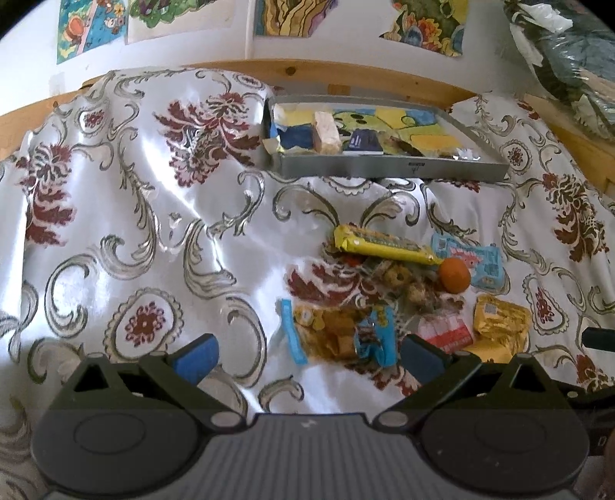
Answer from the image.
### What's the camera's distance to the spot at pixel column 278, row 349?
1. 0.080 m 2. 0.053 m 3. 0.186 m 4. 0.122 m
3

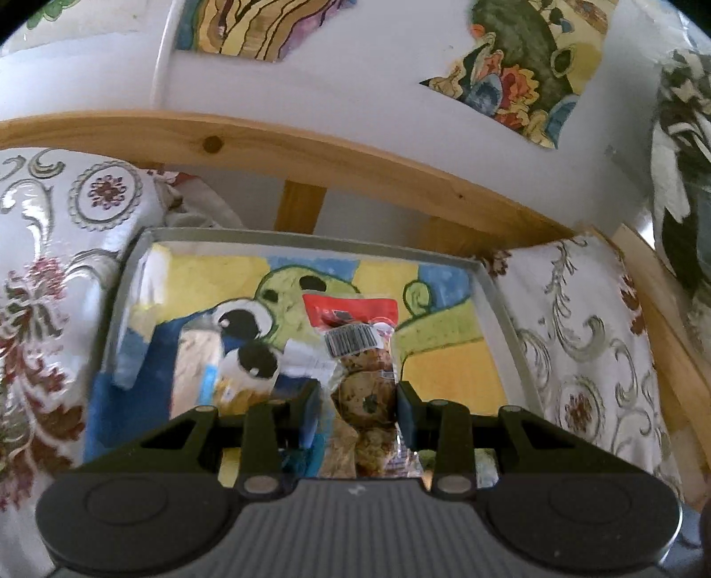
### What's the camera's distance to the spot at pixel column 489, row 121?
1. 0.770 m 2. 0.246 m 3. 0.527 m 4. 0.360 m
4

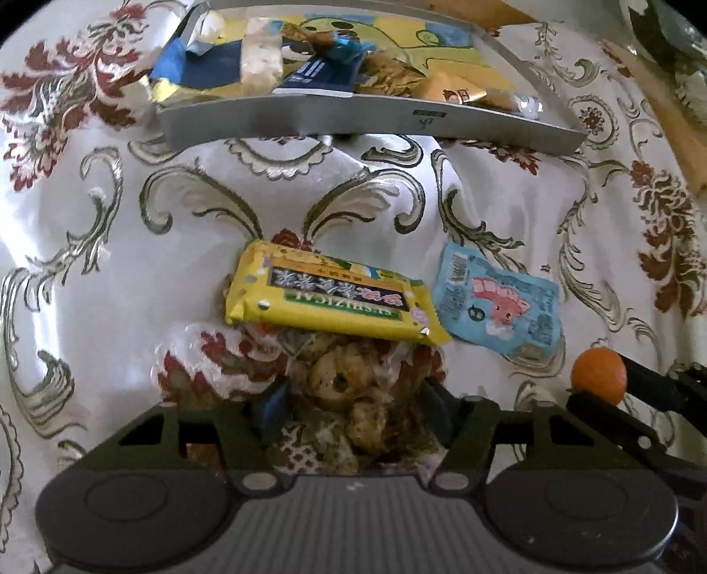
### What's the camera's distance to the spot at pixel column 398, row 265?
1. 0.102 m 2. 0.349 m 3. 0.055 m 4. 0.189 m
4

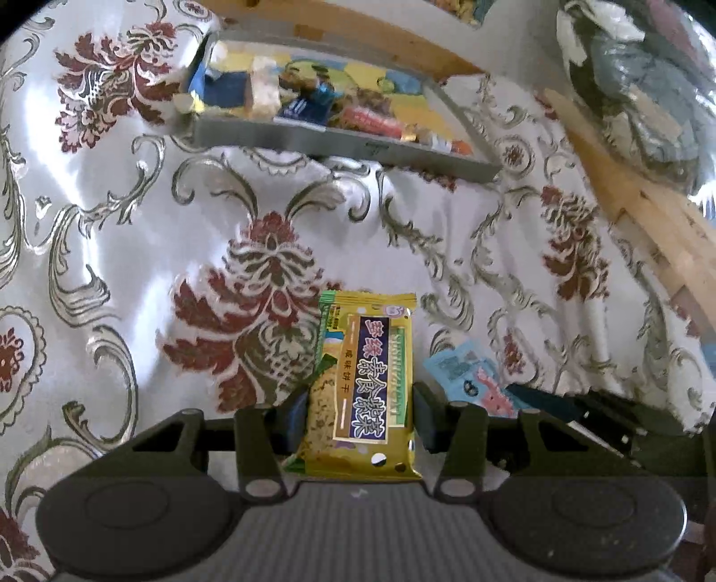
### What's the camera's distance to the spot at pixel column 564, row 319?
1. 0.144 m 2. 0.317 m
2

